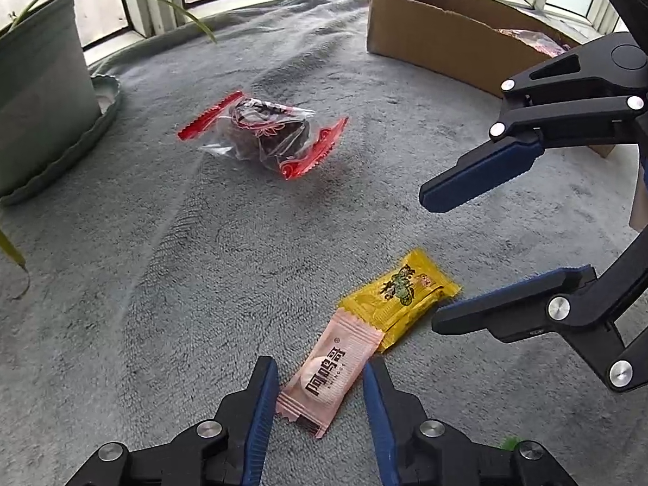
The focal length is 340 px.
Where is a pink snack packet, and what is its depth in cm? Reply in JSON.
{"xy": [310, 400], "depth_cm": 11.7}
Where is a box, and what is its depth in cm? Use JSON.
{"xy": [428, 23], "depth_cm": 19.5}
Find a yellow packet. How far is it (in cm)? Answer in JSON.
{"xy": [395, 300], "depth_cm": 13.1}
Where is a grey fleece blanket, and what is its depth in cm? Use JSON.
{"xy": [174, 263], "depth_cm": 14.3}
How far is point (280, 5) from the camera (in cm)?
30.1
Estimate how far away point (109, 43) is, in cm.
24.7
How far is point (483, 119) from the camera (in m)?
0.206
